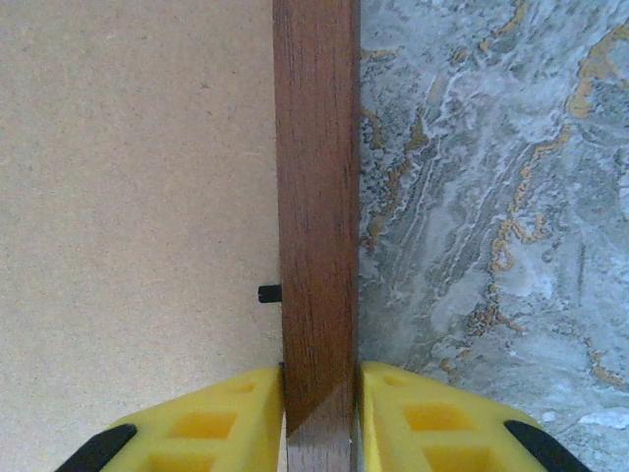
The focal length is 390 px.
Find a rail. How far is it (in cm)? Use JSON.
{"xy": [314, 176], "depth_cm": 7.9}
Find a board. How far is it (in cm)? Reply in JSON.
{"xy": [138, 176], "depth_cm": 9.9}
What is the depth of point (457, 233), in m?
0.087
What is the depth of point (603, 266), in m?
0.082
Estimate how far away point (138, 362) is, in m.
0.110
